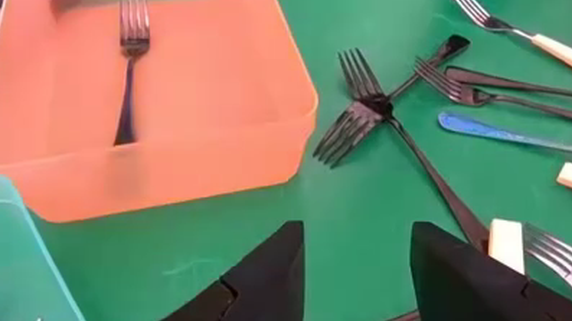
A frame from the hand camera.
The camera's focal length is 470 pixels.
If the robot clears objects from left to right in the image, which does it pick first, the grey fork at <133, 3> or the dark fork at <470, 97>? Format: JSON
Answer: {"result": "the grey fork"}
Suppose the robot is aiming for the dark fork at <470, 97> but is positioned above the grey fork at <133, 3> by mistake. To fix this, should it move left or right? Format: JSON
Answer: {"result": "right"}
